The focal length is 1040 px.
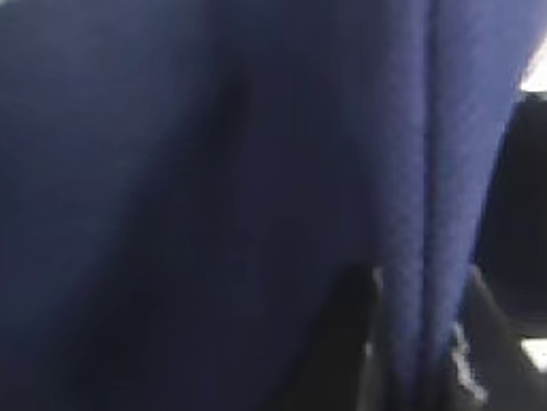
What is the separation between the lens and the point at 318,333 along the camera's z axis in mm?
101

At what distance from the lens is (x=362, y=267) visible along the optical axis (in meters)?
0.12

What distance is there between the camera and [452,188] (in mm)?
104

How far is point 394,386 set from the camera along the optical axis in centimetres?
9.8
